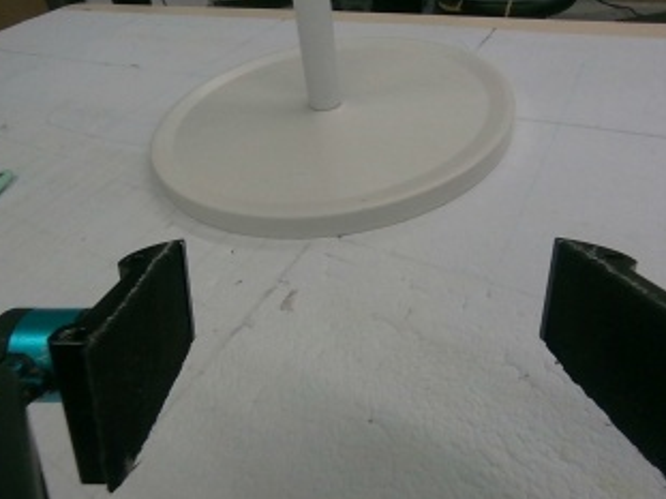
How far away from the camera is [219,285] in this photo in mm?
189

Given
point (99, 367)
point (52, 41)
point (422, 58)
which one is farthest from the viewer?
point (52, 41)

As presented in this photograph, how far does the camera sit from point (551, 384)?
14.1 centimetres

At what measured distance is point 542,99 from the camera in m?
0.27

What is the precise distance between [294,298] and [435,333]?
0.177ft

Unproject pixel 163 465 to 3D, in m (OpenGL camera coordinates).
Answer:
(-0.050, -0.064, -0.136)

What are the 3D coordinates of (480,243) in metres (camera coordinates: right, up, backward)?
(0.059, 0.003, -0.187)

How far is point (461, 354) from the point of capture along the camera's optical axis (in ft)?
0.50

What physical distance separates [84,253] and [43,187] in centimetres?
8.4

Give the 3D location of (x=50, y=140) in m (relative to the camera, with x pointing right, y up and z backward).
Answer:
(-0.197, 0.076, -0.316)

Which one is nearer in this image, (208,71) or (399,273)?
(399,273)

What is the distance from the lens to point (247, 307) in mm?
178

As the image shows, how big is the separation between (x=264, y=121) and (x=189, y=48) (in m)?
0.21

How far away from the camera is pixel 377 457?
0.13 metres

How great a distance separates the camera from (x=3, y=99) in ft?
1.28

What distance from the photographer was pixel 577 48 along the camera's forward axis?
0.32m

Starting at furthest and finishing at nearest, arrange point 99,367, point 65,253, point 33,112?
point 33,112, point 65,253, point 99,367

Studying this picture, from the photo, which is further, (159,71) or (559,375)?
(159,71)

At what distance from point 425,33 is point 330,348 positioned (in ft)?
0.99

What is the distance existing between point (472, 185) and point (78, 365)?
0.18m

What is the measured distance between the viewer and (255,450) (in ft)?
0.45

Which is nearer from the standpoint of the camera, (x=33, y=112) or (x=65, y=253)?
(x=65, y=253)

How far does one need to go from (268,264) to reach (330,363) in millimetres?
56
